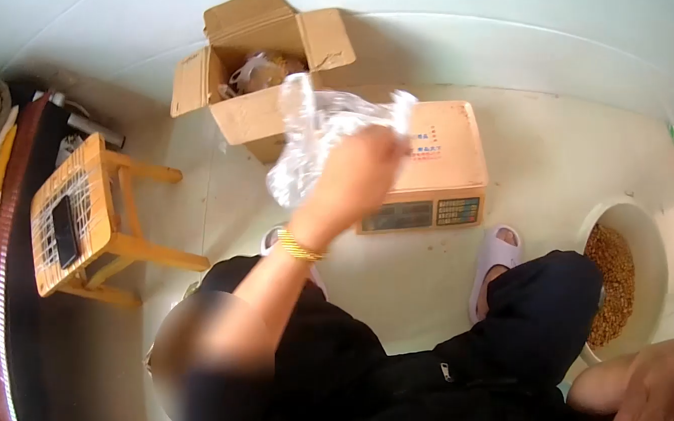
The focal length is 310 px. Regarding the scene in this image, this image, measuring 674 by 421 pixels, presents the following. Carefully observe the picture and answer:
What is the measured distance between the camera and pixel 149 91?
2.919ft

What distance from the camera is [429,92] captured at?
849 millimetres

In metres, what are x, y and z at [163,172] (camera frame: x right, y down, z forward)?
(-0.527, -0.119, 0.840)

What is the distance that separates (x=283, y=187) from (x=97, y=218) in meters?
0.42

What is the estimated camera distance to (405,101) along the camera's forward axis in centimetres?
29.5

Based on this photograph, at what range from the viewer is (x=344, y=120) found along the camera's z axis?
0.40 metres

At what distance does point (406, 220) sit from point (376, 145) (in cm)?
47.8

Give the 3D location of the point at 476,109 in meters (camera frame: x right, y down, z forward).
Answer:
(0.420, -0.299, 0.823)

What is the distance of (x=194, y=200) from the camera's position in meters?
0.89

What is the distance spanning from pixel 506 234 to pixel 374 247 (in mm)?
349

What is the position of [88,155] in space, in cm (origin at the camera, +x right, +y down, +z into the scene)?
(-56.4, -13.1, 53.5)

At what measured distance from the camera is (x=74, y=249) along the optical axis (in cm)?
47.3

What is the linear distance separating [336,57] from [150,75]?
75.4 cm

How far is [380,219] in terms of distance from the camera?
745 mm

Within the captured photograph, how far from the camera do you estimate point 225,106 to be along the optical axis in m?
0.56

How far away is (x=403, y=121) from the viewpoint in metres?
0.30
